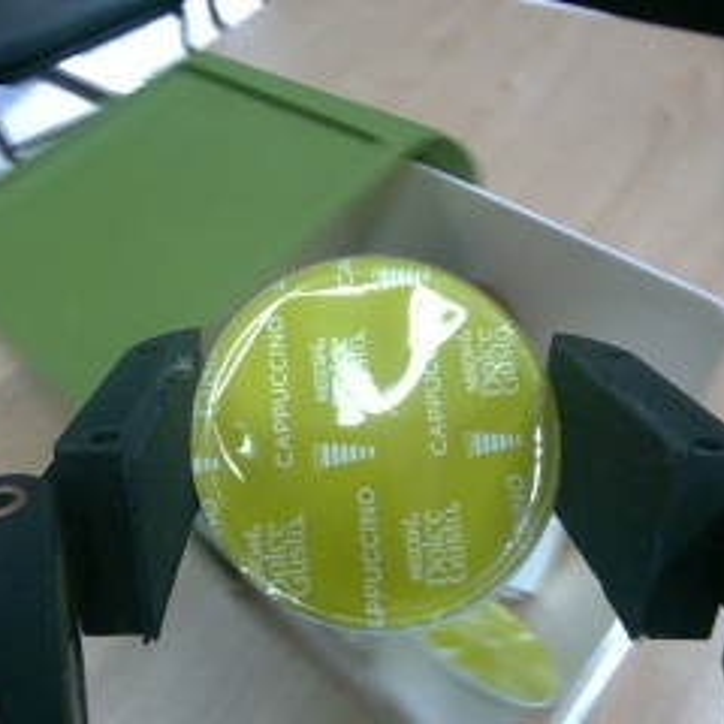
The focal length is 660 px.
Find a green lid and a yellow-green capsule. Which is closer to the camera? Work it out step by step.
Green lid: pixel (173, 194), depth ≈ 22.6 cm
Yellow-green capsule: pixel (372, 438), depth ≈ 8.9 cm
Depths: 8.9 < 22.6
Answer: yellow-green capsule
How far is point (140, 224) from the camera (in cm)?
22.0
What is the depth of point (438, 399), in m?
0.090
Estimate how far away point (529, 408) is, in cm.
9.1
